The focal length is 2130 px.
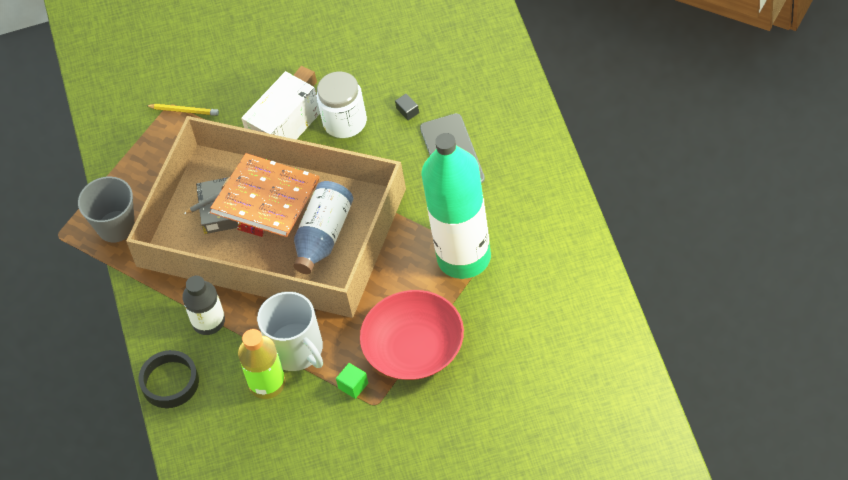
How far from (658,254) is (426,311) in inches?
46.36

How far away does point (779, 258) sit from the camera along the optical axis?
173.12 inches

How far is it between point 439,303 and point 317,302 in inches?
7.74

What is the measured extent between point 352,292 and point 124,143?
54.5 centimetres

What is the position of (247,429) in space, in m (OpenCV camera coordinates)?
(-0.273, 0.293, 3.296)

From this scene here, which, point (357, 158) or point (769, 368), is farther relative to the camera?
point (769, 368)

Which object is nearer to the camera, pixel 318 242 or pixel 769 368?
pixel 318 242

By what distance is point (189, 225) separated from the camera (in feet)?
11.547

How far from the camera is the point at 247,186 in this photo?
11.225 feet

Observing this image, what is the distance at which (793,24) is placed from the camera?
4.710 m

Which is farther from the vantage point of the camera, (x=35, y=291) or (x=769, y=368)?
(x=35, y=291)

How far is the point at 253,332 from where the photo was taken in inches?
127.24

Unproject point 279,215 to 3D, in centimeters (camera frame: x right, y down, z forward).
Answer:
(-22.8, -3.9, 337.1)

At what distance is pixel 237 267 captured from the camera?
132.92 inches

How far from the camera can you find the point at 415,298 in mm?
3362

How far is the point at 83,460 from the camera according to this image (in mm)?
4302

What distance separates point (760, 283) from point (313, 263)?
1293 millimetres
